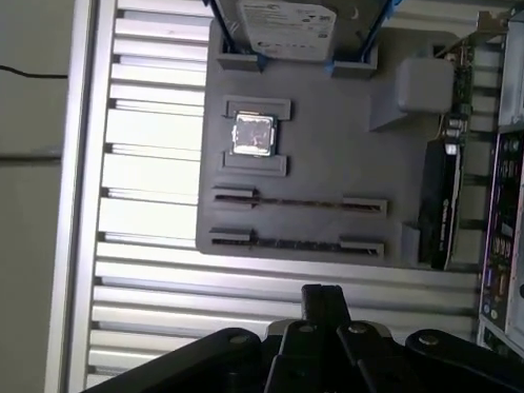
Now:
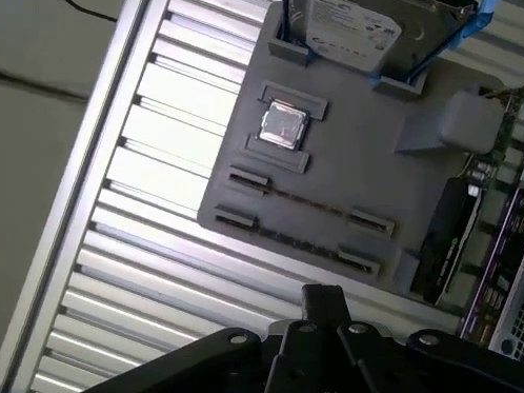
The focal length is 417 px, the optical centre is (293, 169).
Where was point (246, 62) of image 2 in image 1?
[203, 83]
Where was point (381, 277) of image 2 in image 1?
[387, 256]
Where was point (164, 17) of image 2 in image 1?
[113, 61]
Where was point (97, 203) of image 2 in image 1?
[97, 258]
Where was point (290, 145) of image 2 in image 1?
[266, 152]
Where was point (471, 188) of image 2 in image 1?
[449, 147]
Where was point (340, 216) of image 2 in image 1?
[332, 208]
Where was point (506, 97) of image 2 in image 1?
[458, 50]
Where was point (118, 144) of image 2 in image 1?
[101, 196]
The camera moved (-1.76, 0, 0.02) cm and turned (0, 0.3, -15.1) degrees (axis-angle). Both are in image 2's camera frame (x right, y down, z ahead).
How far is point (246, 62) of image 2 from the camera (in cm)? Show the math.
Match in image 1: (203, 83)
Lens distortion: small
Without the rotation = (203, 83) rotated by (0, -0.3, 15.1) degrees = (226, 62)
Shift in x = 226 - 246 = -20 px
Pixels from centre = 226 - 293 = -67 px
Depth = (focal length * move right - pixels from centre * move ahead) / shift = (417 * (-1.76) - (-67) * 0.02) / (-20) = (-733.92 - (-1.34)) / (-20) = -732.58 / (-20) = 36.6 cm
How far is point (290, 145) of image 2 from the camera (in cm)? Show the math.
Match in image 1: (266, 152)
Lens distortion: small
Without the rotation = (266, 152) rotated by (0, -0.3, 15.1) degrees = (269, 145)
Shift in x = 269 - 290 = -21 px
Pixels from centre = 269 - 293 = -24 px
Depth = (focal length * move right - pixels from centre * move ahead) / shift = (417 * (-1.76) - (-24) * 0.02) / (-21) = (-733.92 - (-0.48)) / (-21) = -733.44 / (-21) = 34.9 cm
